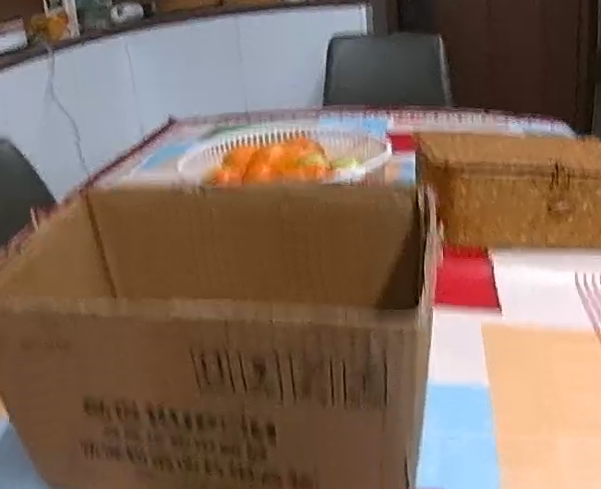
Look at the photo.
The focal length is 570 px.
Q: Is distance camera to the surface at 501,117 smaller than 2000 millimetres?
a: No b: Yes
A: b: Yes
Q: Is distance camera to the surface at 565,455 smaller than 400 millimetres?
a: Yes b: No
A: a: Yes
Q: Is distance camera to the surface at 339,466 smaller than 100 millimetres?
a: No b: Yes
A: a: No
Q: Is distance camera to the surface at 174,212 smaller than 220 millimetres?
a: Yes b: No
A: b: No
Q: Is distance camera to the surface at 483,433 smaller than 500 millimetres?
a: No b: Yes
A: b: Yes
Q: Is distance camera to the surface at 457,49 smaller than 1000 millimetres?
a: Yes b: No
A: b: No
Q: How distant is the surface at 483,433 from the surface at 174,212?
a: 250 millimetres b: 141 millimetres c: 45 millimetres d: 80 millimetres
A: a: 250 millimetres
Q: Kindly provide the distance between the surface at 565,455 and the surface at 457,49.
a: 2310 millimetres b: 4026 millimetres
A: a: 2310 millimetres
